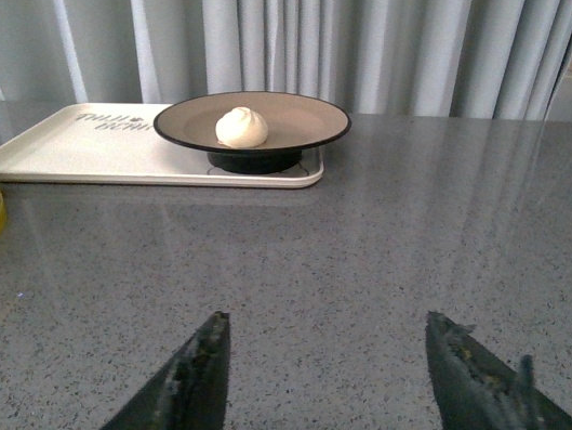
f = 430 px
Prompt: I want to know how far the spot at pixel (473, 402) is from the camera. Report lengths in cm. A rough figure will do. Write numbers in words.
Response: Eight centimetres

Prompt: How much further from the camera does the spot at pixel (519, 91) appear to be than the spot at pixel (289, 330)? Report lengths in cm. A rough figure will do. Write numbers in words.
Response: Forty-two centimetres

Prompt: For this image, determine the depth of the spot at pixel (16, 104). Report lengths in cm. A rough figure will do. Write numbers in words.
Response: Seventy-five centimetres

Prompt: Please verify whether the lens is less than 9 centimetres from the spot at pixel (45, 393). (yes/no)
Response: No

